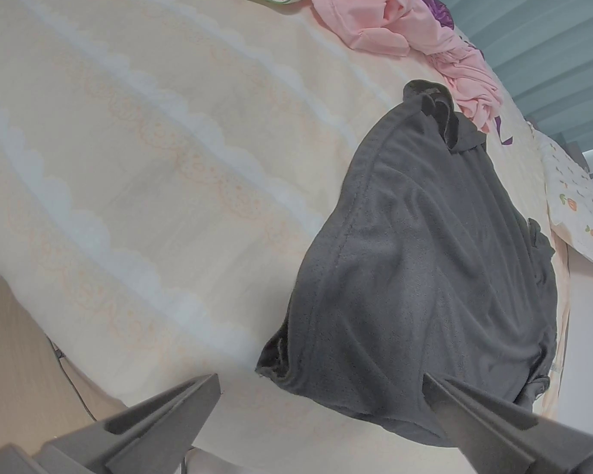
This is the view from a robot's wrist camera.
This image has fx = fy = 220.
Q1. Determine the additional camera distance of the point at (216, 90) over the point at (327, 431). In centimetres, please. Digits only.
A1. 2.5

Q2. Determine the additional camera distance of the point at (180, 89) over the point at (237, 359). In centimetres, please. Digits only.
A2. 2.0

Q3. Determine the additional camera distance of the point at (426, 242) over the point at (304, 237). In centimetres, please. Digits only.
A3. 3.0

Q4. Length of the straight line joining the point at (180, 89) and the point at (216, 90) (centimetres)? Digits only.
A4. 2.2

